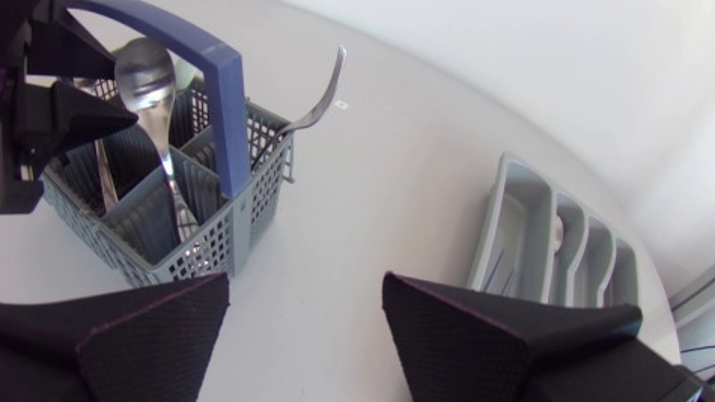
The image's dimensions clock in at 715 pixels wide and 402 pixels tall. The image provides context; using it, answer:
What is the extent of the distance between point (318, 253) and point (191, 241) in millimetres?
163

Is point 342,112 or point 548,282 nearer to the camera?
point 548,282

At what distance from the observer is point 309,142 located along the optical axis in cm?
41.4

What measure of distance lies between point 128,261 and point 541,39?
2.241ft

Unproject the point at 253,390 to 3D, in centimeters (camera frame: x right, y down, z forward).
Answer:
(-7.7, 15.1, 23.1)

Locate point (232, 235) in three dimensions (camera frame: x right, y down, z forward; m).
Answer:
(-0.084, 0.024, 0.220)

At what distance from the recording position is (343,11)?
65.3 centimetres

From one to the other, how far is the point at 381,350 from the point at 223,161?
211 millimetres

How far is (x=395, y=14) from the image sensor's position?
61.5 cm

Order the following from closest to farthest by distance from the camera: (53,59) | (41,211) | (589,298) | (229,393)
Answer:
(53,59) < (229,393) < (41,211) < (589,298)

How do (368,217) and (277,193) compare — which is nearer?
(277,193)

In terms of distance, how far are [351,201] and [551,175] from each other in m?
0.39

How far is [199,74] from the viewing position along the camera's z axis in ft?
0.87

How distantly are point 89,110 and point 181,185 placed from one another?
0.10 metres

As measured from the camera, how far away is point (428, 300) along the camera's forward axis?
0.279 feet

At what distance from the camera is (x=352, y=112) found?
47.7cm

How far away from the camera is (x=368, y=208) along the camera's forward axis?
376mm

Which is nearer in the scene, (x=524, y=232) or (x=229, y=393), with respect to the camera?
(x=229, y=393)

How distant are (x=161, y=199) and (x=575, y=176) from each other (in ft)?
2.18

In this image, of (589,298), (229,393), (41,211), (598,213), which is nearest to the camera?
(229,393)

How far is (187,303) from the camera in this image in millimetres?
73

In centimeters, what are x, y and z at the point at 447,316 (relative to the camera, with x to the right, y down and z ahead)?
(2.2, 2.7, 7.5)

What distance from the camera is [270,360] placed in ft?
0.82
